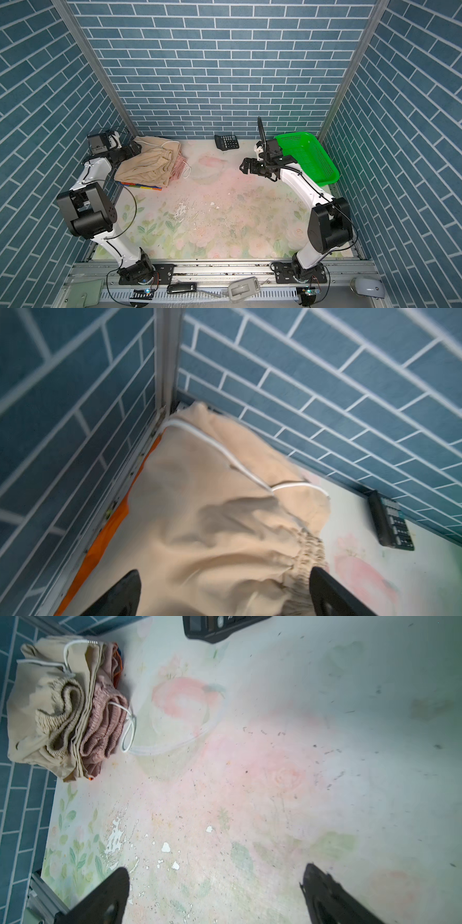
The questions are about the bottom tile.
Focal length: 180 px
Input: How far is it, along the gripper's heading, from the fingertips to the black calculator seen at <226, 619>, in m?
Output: Counting only the direction the gripper points, the black calculator seen at <226, 619> is ahead of the jaw tips by 0.29 metres.
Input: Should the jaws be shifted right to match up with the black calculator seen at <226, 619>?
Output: Yes.
